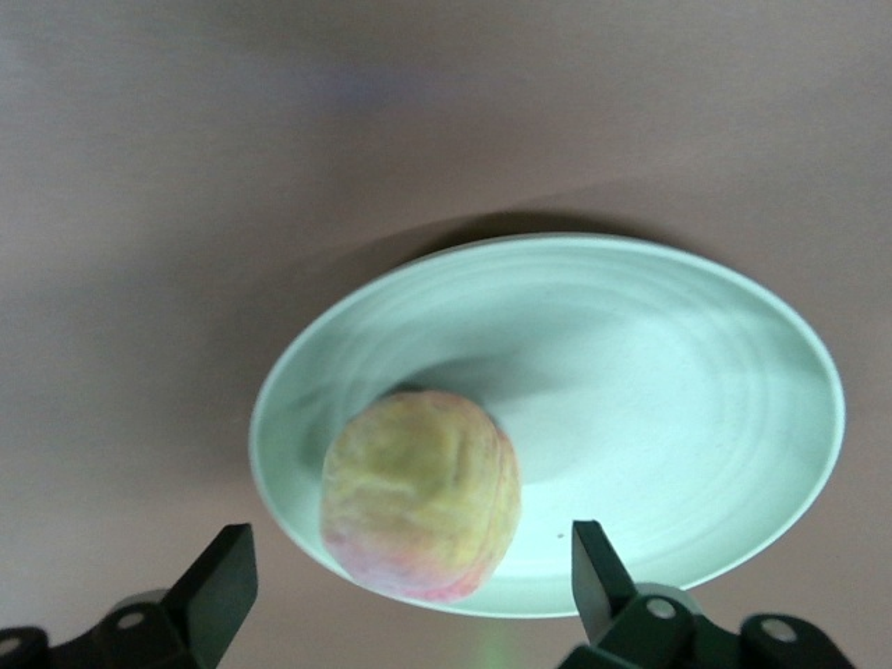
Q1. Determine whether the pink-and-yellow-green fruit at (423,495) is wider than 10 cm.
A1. Nope

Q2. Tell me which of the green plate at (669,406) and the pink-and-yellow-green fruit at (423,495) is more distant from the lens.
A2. green plate

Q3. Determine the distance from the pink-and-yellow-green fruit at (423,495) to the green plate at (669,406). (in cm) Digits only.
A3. 10.6

